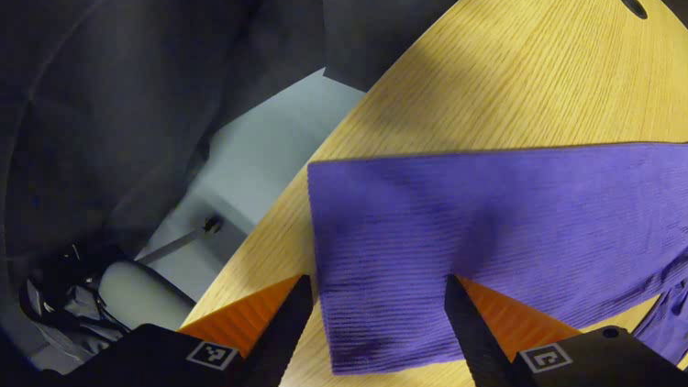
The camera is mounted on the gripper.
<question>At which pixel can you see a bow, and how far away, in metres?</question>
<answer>There isn't a bow in this view.</answer>
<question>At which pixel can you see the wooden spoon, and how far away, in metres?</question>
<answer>No wooden spoon in view, so I can't say.</answer>
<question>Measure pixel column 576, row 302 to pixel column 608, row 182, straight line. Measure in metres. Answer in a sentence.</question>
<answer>It's about 0.101 m.</answer>
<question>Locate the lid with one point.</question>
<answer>I don't see any lid in this image.</answer>
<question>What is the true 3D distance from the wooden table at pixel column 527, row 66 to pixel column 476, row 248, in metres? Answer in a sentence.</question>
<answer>It's about 0.145 m.</answer>
